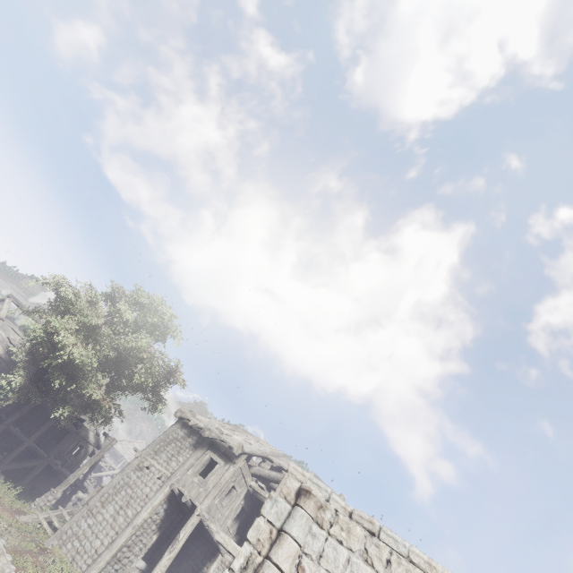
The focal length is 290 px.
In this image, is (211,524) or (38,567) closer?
(38,567)

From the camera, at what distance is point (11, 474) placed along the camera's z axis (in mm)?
22203

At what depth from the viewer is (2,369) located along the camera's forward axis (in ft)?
68.5

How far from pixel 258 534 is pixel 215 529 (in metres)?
9.35

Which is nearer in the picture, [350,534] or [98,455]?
[350,534]

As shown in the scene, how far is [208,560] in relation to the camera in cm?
1570

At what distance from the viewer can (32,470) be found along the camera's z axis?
70.3ft

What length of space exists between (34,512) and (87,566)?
222 inches

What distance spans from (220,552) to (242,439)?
557 cm

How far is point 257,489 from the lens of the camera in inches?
645

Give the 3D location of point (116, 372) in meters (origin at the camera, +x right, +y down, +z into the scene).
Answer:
(-12.46, 6.35, 21.05)

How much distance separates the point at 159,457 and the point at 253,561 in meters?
11.5

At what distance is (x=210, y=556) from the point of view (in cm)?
1581

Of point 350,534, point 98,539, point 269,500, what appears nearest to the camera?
point 350,534

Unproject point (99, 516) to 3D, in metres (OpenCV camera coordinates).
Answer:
(-8.92, 10.97, 13.69)

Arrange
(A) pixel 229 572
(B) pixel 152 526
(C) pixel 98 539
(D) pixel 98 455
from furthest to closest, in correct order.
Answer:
1. (D) pixel 98 455
2. (B) pixel 152 526
3. (C) pixel 98 539
4. (A) pixel 229 572

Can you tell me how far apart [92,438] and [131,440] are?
3993cm

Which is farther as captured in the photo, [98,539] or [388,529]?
[98,539]

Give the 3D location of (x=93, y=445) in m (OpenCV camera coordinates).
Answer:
(-18.60, 15.32, 27.62)

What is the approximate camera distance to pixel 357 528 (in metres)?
7.35

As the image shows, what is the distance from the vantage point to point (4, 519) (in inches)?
484

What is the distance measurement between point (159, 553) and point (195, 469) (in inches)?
176

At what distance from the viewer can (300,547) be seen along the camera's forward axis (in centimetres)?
703
